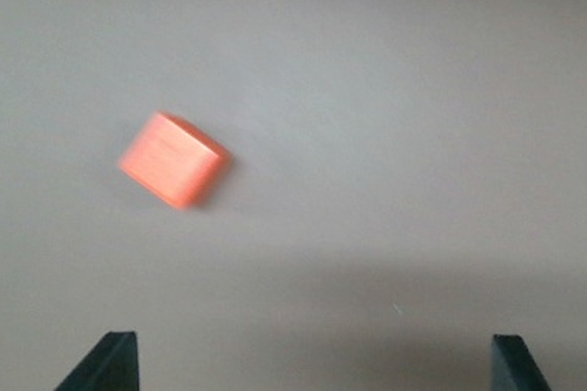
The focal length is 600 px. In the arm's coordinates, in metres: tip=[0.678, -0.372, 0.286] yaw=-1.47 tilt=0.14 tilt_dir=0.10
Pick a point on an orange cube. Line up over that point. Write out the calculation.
Orange cube: at (172, 156)
Going straight down, the gripper lands at: (342, 221)
Error right in the image ≈ -0.118 m
Error up in the image ≈ 0.053 m
Image right, in the arm's axes = (cos(yaw), sin(yaw)) = (cos(-1.47), sin(-1.47)) = (0.101, -0.995)
Image up, in the arm's axes = (-sin(yaw), cos(yaw)) = (0.995, 0.101)
Move = error right × image right + error up × image up = -0.118 × (0.101, -0.995) + 0.053 × (0.995, 0.101) = (0.041, 0.123) m
Goal = tip + move = (0.678, -0.372) + (0.041, 0.123) = (0.719, -0.249) m
Length of the move = √(0.041² + 0.123²) = 0.130 m
Lined up to begin with (within 0.02 m)? 0.130 ≥ 0.02, so no
